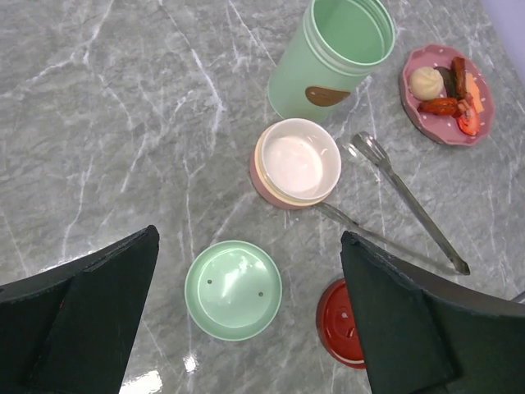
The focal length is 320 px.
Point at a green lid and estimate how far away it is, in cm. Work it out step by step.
Location: (234, 285)
Endpoints: (233, 240), (233, 340)
Apparent size = 340 - 240 = 100 px
True size ~ 11.2 cm
Distance = focal length * true size / apparent size = 320 * 11.2 / 100 = 35.8 cm
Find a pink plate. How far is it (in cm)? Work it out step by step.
Location: (441, 129)
Endpoints: (418, 48), (472, 144)
Apparent size = sqrt((472 - 418)**2 + (144 - 48)**2) = 110 px
True size ~ 19.3 cm
Distance = focal length * true size / apparent size = 320 * 19.3 / 110 = 56.1 cm
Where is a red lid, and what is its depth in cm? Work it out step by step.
Location: (336, 324)
Endpoints: (327, 289), (345, 365)
Apparent size = sqrt((345 - 327)**2 + (365 - 289)**2) = 78 px
True size ~ 9.7 cm
Distance = focal length * true size / apparent size = 320 * 9.7 / 78 = 39.8 cm
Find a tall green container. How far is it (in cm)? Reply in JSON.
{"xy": [343, 38], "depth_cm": 42.0}
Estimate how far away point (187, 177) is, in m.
0.417
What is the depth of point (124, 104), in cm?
41.5
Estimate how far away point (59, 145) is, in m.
0.382
